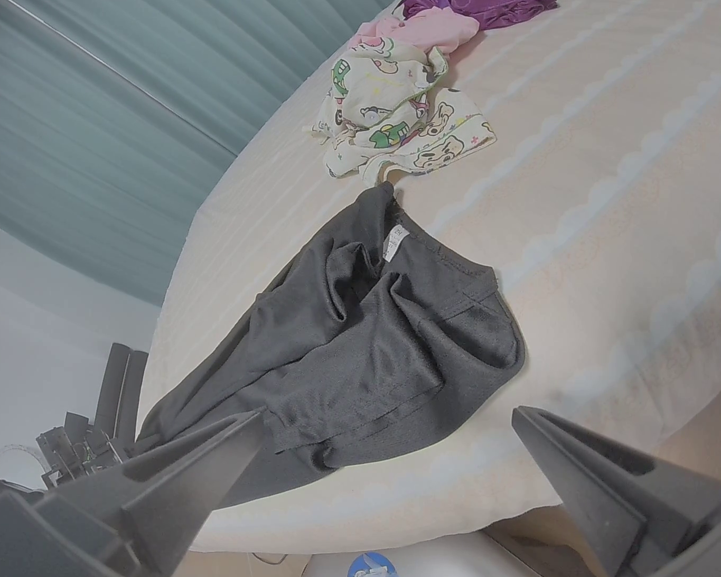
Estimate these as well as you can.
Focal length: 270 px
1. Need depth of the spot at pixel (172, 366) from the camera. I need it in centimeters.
About 56.0 centimeters from the camera.
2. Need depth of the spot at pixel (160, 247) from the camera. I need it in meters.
It's about 1.862 meters away.
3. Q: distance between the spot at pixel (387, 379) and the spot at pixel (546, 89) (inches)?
They're about 10.9 inches apart.
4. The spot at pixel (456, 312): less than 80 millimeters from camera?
Nope.
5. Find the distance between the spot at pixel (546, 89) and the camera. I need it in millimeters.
It's roughly 178 millimeters from the lens.
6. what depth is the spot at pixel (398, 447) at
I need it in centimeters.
Depth: 14.7 centimeters.
